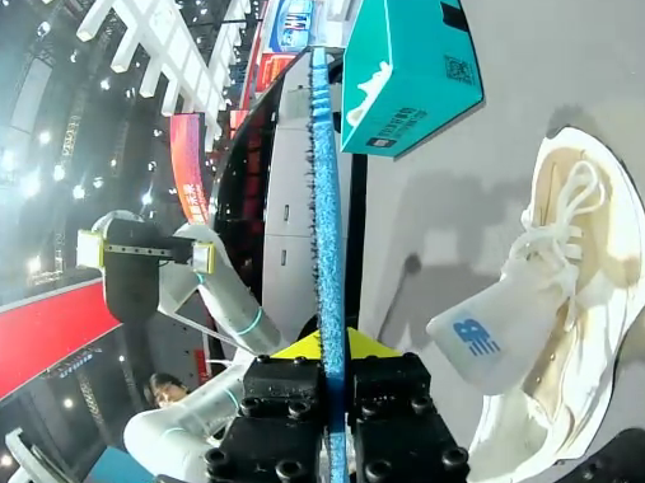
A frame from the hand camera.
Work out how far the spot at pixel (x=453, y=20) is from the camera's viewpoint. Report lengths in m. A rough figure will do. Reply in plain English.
Looking through the camera, the spot at pixel (x=453, y=20) is about 0.27 meters away.
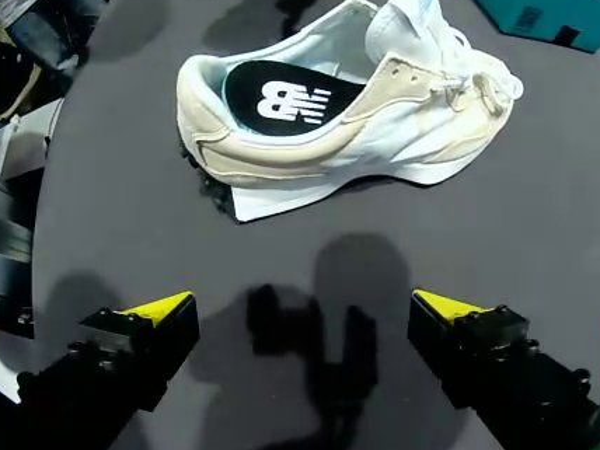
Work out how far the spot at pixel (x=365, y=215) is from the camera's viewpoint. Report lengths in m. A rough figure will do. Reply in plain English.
Looking through the camera, the spot at pixel (x=365, y=215) is about 0.23 meters away.
